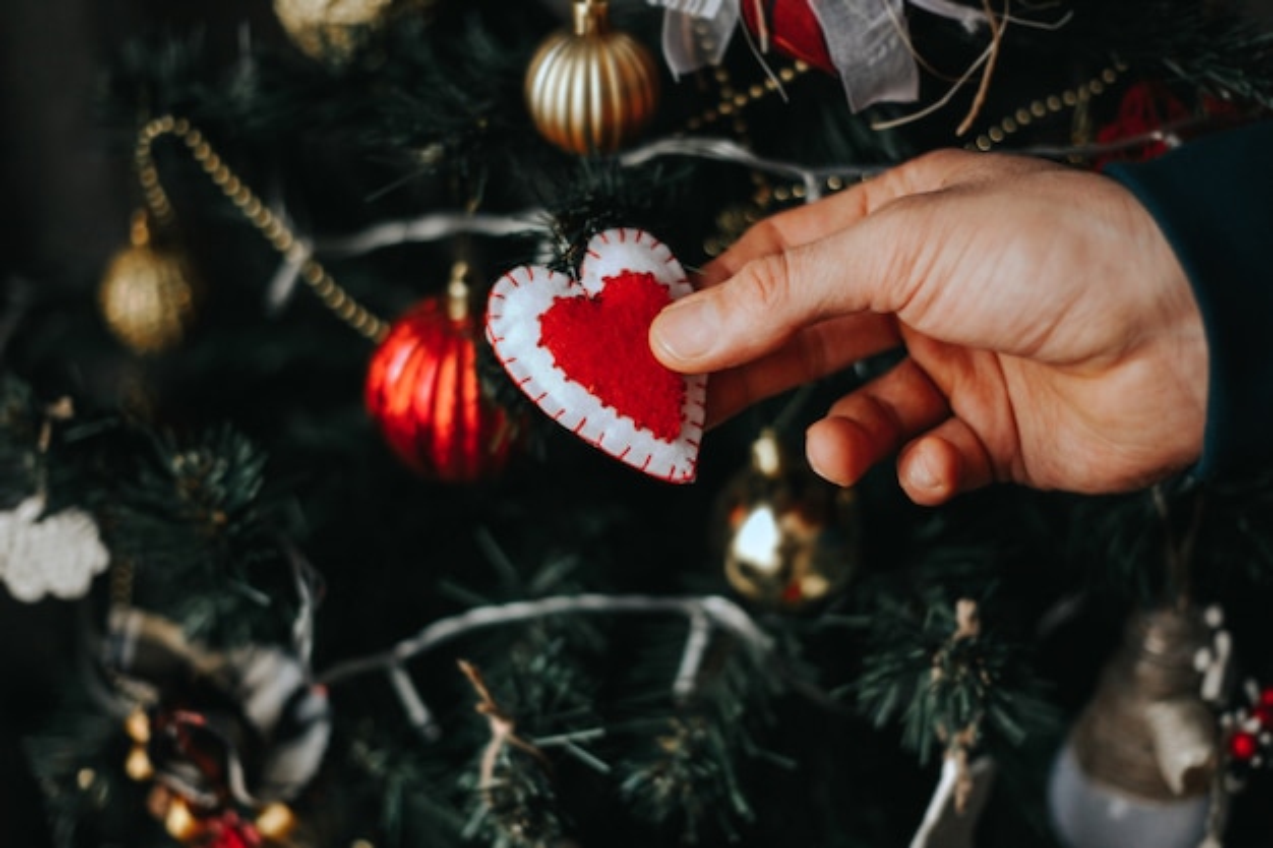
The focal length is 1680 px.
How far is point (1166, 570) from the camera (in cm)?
52.6
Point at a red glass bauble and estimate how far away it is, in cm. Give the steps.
Pixel: (438, 395)
Edge pixels: (413, 308), (464, 480)
Size in pixels = sqrt((464 - 413)**2 + (480 - 308)**2) = 179 px
Real size ~ 5.4 cm
Depth = focal length * real size / size in pixels = 1680 * 5.4 / 179 = 50.7 cm
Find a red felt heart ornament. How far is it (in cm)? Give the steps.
Pixel: (602, 352)
Edge pixels: (541, 267), (684, 480)
Size in pixels = sqrt((684 - 541)**2 + (480 - 267)**2) = 257 px
Real size ~ 6.6 cm
Depth = focal length * real size / size in pixels = 1680 * 6.6 / 257 = 43.1 cm
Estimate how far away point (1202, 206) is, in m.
0.44
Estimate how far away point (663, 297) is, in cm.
44.1
